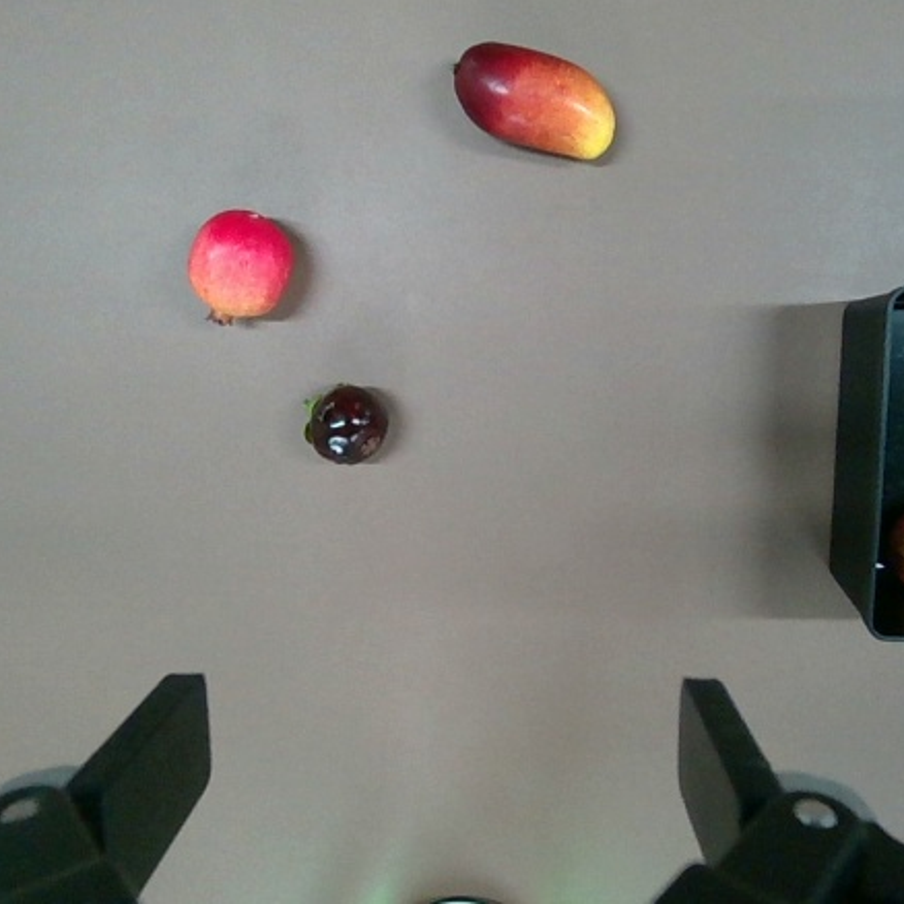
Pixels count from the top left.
### Along whichever side is longest, how long is the oblong fruit seen at <531, 98>, in cm? Number only.
11.6

### Grasp planning: width of the oblong fruit seen at <531, 98>, in cm? Number only.
6.2

### Do you know how wide the dark fruit seen at <347, 420> is, in cm? Number only.
5.9

